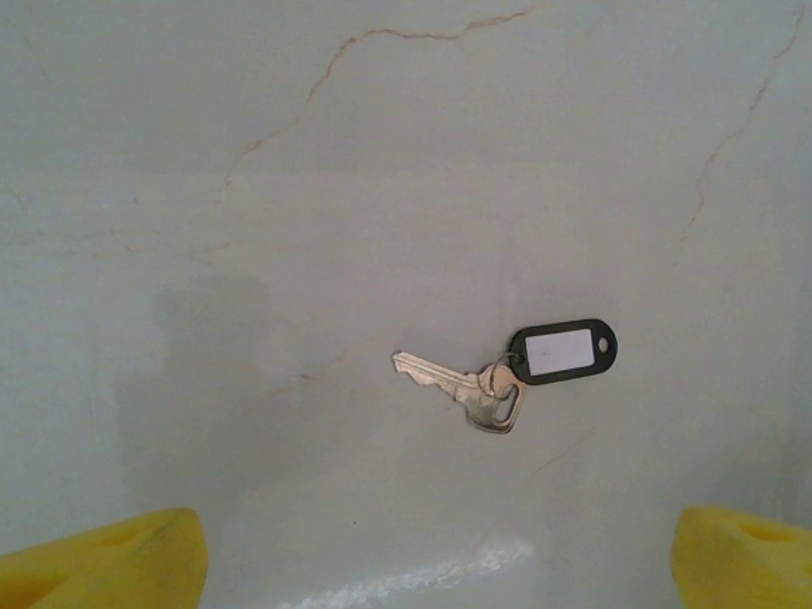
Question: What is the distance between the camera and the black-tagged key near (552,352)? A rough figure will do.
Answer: Around 21 centimeters.

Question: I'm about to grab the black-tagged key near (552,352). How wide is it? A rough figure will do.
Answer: Around 2 centimeters.

